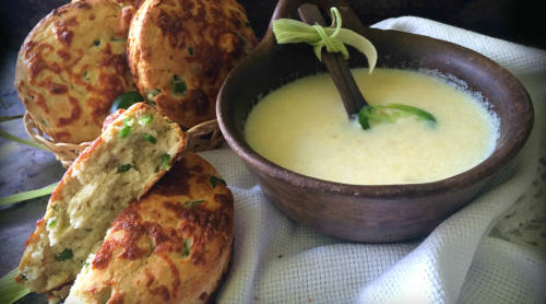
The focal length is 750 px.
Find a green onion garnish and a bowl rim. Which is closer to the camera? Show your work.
Green onion garnish: at (323, 37), depth: about 47.9 cm
Bowl rim: at (391, 188), depth: about 37.8 cm
Comparison: 37.8 < 47.9
Closer: bowl rim
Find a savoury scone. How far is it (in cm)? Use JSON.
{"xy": [98, 195], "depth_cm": 41.1}
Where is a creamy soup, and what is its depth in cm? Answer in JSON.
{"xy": [380, 148], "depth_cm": 43.4}
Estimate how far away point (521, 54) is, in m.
0.49
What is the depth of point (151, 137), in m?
0.42
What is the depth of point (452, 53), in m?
0.48
